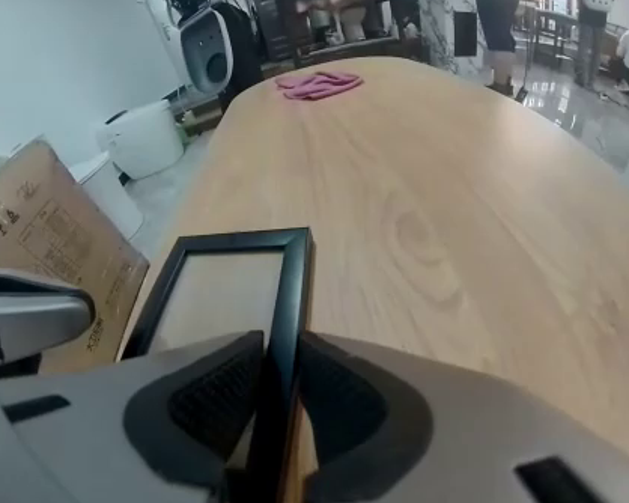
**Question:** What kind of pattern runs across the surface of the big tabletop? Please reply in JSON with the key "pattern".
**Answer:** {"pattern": "wood grain"}

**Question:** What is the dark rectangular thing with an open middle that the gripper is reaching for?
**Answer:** A black frame

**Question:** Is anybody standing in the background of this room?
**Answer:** Yes, there are people.

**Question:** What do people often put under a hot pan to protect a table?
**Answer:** A trivet

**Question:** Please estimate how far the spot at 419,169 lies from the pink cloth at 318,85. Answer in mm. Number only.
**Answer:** 316

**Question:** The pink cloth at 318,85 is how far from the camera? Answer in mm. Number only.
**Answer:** 372

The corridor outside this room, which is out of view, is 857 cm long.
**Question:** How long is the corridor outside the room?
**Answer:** The corridor outside the room is 857 cm long.

